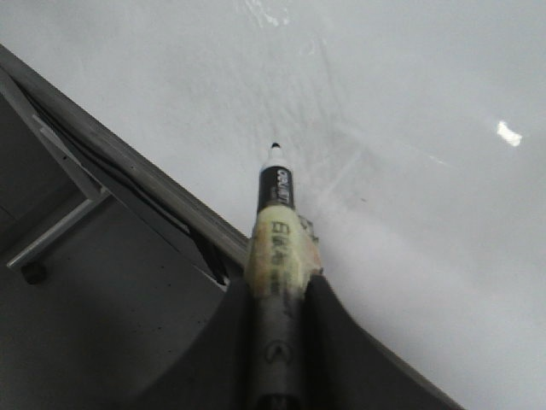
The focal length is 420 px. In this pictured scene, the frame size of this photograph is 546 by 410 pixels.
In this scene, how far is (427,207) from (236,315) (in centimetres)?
14.7

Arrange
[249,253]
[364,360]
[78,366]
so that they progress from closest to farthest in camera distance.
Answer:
[364,360]
[249,253]
[78,366]

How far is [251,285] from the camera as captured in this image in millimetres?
118

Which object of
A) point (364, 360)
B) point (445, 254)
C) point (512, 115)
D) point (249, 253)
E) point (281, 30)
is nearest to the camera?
point (364, 360)

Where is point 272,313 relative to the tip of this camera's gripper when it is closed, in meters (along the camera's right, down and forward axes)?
(-0.002, -0.002, -0.012)

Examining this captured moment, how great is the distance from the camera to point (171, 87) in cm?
29.1

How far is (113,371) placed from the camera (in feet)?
3.357

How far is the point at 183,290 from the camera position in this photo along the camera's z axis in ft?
3.694

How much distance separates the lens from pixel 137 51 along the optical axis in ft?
0.984

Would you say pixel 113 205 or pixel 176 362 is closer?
pixel 176 362

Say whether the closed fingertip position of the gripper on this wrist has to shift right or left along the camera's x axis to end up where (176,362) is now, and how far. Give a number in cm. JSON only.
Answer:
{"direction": "left", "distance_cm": 1.9}

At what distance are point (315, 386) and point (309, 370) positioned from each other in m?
0.021

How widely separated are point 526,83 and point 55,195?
49.15 inches

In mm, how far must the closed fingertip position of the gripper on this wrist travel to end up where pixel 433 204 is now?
122

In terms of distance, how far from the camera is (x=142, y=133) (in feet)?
1.035

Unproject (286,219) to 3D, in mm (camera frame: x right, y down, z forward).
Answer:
(3, 8, 140)

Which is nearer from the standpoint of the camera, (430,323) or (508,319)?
(508,319)

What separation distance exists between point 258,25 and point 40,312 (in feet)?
3.758

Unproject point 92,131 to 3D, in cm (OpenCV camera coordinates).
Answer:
(-15.0, -5.2, 34.3)

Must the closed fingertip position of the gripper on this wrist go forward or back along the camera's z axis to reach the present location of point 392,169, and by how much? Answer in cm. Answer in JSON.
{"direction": "forward", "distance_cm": 9.9}

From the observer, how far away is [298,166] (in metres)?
0.249

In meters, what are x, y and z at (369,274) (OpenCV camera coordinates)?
(0.053, 0.044, 0.236)

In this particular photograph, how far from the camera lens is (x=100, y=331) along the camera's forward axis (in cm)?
108.0

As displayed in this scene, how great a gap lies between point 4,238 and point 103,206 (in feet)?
0.877

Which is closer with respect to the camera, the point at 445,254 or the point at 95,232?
the point at 445,254

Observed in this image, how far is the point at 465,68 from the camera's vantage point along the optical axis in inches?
7.43

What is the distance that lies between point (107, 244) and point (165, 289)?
23.4 centimetres
